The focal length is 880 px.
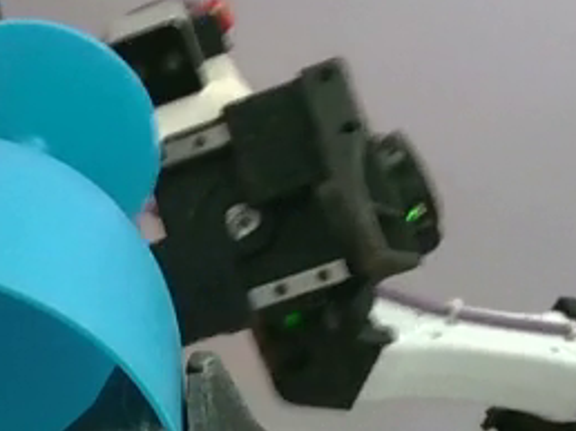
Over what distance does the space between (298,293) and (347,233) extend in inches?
1.54

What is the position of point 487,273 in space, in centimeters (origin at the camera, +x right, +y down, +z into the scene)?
(20.8, 6.2, 95.2)

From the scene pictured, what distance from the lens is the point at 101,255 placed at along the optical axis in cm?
11.8

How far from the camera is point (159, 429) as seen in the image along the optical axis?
9.9 centimetres

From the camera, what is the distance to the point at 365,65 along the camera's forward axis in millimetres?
856

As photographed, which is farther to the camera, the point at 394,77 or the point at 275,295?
the point at 394,77

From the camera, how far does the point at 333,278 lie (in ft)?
1.296

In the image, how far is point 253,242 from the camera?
15.71 inches

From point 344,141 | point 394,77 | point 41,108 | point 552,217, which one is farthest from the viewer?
point 552,217

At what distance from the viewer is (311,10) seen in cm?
83.1

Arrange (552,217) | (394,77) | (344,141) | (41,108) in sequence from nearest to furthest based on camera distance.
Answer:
(41,108) < (344,141) < (394,77) < (552,217)

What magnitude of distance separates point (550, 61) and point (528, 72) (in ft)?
0.072

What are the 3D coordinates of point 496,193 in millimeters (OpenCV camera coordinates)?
(208, -22, 914)

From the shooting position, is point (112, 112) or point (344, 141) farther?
point (344, 141)

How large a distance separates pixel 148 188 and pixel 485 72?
663 mm

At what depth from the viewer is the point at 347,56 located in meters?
0.851

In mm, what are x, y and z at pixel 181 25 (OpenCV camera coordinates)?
(-51, -89, 411)

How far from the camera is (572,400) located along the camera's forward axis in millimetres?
597

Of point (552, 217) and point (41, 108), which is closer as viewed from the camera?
point (41, 108)

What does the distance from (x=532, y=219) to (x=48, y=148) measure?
75.6 cm

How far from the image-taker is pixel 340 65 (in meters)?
0.389

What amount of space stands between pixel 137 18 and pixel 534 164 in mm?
575

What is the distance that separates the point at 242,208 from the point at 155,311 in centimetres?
27.8
